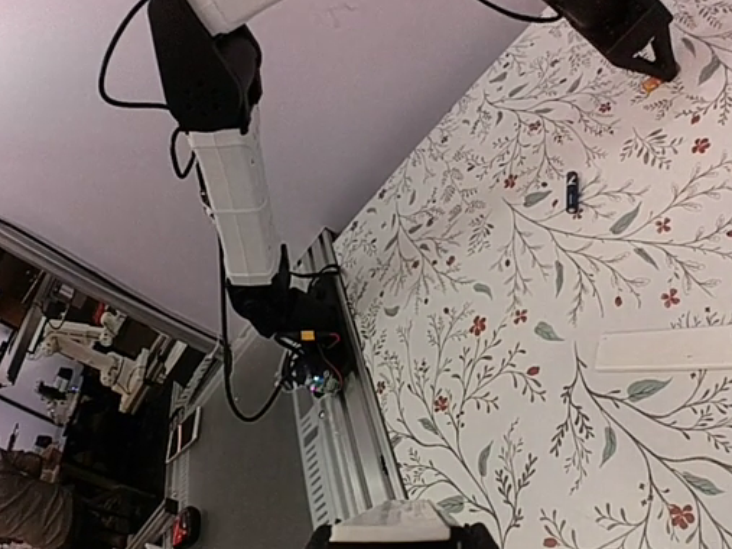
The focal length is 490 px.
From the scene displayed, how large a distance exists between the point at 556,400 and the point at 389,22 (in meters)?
0.563

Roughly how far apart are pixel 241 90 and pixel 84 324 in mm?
1129

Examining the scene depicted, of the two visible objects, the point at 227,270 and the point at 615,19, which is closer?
the point at 615,19

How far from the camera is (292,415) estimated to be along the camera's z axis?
607mm

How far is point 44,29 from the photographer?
0.536 m

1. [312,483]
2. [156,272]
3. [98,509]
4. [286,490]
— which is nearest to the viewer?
[312,483]

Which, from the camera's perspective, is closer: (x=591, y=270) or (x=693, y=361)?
(x=693, y=361)

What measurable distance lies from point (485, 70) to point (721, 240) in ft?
1.719

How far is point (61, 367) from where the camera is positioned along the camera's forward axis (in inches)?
140.87

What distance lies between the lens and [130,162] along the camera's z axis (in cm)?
67.2

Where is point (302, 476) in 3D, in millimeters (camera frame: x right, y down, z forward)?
(-74, 228, 527)

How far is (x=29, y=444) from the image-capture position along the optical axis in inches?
117.16

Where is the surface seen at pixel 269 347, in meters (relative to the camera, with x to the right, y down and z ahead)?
(-0.152, 0.113, 0.758)

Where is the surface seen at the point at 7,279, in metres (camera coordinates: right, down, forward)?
(-3.352, 0.015, 3.787)

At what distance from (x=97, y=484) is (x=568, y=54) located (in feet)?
11.608

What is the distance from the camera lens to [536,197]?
1.482 ft

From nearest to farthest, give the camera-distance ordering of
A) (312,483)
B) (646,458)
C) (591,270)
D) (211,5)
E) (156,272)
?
(646,458), (211,5), (591,270), (312,483), (156,272)

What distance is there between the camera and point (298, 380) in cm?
59.4

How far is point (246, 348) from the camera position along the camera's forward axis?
0.832 meters

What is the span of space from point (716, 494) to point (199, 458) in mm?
782

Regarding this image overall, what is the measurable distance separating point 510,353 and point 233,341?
61.8 cm

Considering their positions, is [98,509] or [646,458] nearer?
[646,458]

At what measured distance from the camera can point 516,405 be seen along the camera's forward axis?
35.7 centimetres
